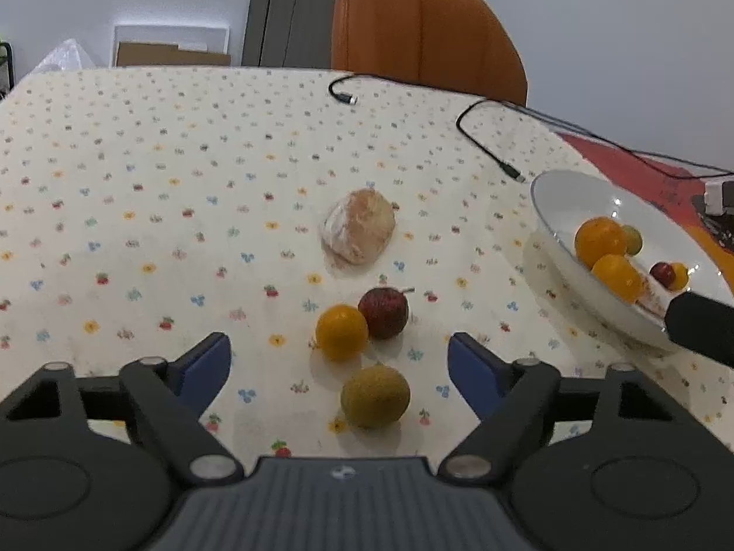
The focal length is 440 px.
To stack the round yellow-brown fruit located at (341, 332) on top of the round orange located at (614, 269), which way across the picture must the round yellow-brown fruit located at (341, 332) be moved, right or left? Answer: right
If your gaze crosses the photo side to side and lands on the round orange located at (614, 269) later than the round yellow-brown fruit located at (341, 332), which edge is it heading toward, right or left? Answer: right
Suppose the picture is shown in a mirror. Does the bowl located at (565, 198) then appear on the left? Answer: yes
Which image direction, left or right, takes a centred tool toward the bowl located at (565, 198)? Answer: right
